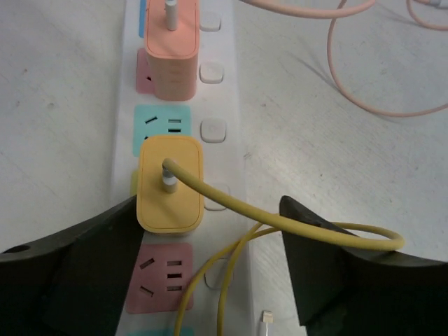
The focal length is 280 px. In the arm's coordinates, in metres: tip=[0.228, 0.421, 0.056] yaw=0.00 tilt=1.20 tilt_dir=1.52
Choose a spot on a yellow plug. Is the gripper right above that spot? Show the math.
Yellow plug: pixel (170, 183)
Going straight down, the gripper lands at: (211, 205)
Gap right in the image: about -0.021 m
Gap up in the image: about -0.002 m
Image right, in the arm's axes = (cos(yaw), sin(yaw)) = (cos(0.00), sin(0.00)) = (1.000, 0.000)
Image up, in the arm's axes = (-sin(yaw), cos(yaw)) = (0.000, 1.000)
Move = gap right * image right + gap up * image up = -0.021 * (1.000, 0.000) + (-0.002) * (0.000, 1.000) = (-0.021, -0.002) m
New position = tip + move = (0.228, 0.421) + (-0.021, -0.002) = (0.207, 0.419) m
Distance to move = sqrt((-0.021)^2 + (-0.002)^2) = 0.021 m
Lined up (within 0.02 m)? 0.021 >= 0.02, so no
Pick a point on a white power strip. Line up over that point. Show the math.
White power strip: pixel (225, 89)
Going straight down, the gripper lands at: (211, 205)
Gap right in the image: about 0.006 m
Gap up in the image: about 0.075 m
Image right, in the arm's axes = (cos(yaw), sin(yaw)) = (cos(0.00), sin(0.00)) = (1.000, 0.000)
Image up, in the arm's axes = (-sin(yaw), cos(yaw)) = (0.000, 1.000)
Move = gap right * image right + gap up * image up = 0.006 * (1.000, 0.000) + 0.075 * (0.000, 1.000) = (0.006, 0.075) m
New position = tip + move = (0.228, 0.421) + (0.006, 0.075) = (0.234, 0.496) m
Distance to move = sqrt(0.006^2 + 0.075^2) = 0.075 m
Lined up to begin with (within 0.02 m)? 0.075 >= 0.02, so no
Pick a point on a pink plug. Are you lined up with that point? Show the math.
Pink plug: pixel (170, 64)
Going straight down, the gripper lands at: (211, 205)
Gap right in the image: about -0.026 m
Gap up in the image: about 0.062 m
Image right, in the arm's axes = (cos(yaw), sin(yaw)) = (cos(0.00), sin(0.00)) = (1.000, 0.000)
Image up, in the arm's axes = (-sin(yaw), cos(yaw)) = (0.000, 1.000)
Move = gap right * image right + gap up * image up = -0.026 * (1.000, 0.000) + 0.062 * (0.000, 1.000) = (-0.026, 0.062) m
New position = tip + move = (0.228, 0.421) + (-0.026, 0.062) = (0.202, 0.483) m
Distance to move = sqrt((-0.026)^2 + 0.062^2) = 0.067 m
Lined up (within 0.02 m)? 0.067 >= 0.02, so no
